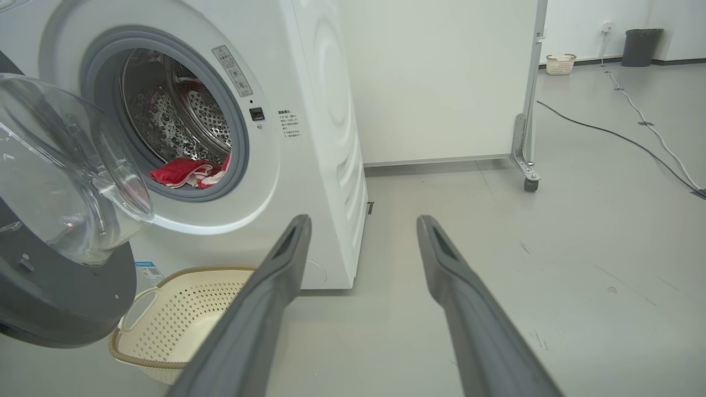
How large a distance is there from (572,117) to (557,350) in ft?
4.603

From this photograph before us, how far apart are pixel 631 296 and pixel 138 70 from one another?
1.126 m

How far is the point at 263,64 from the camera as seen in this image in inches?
15.03

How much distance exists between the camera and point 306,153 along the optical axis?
1.478 feet

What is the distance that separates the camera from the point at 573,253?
662 mm

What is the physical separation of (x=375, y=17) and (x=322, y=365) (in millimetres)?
921

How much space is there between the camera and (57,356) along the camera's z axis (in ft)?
2.031

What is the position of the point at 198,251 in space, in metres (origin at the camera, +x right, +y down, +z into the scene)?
(-0.354, 0.128, 0.623)

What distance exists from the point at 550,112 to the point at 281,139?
5.487 ft

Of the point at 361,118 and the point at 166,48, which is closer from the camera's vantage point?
the point at 166,48

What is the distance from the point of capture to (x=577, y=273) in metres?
0.611

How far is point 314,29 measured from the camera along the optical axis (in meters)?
0.464

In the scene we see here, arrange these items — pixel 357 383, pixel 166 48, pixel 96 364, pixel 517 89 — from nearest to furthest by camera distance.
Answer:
pixel 166 48
pixel 357 383
pixel 96 364
pixel 517 89

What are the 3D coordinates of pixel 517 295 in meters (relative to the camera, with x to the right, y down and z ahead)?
(0.364, 0.218, 0.591)

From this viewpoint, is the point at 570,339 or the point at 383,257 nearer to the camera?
the point at 570,339

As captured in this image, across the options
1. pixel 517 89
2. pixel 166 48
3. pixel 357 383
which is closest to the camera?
pixel 166 48

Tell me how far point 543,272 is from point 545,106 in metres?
1.408

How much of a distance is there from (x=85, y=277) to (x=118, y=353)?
0.726 feet

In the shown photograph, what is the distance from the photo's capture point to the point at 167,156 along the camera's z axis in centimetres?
60.9

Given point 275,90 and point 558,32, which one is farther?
point 558,32

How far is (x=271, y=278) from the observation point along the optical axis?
7.5 centimetres

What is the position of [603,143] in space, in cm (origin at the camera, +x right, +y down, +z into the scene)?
(107.3, -22.7, 112.4)

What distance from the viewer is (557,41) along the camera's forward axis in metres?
2.282
